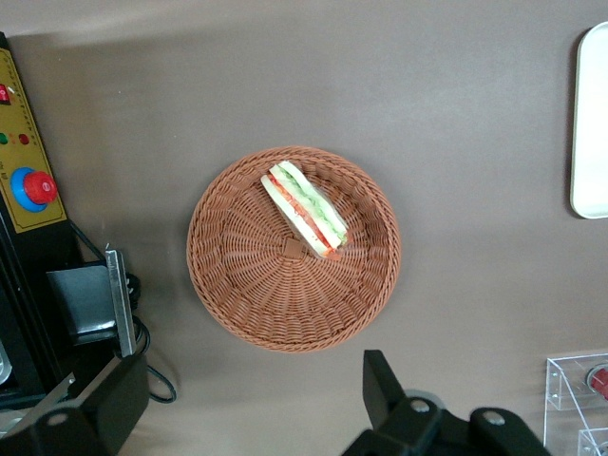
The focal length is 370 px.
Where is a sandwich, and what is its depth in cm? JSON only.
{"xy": [304, 210], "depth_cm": 44.4}
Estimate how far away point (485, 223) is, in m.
0.55
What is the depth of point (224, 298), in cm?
54.1
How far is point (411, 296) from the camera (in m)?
0.58
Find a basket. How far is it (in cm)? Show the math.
Pixel: (247, 284)
Edge pixels: (191, 276), (396, 222)
Size in pixels = √((396 − 191)² + (276 − 222)²) = 212 px
True size ≈ 29.1 cm
Distance from the camera = focal length × true size / size in pixels = 370 × 29.1 / 212 = 50.8 cm
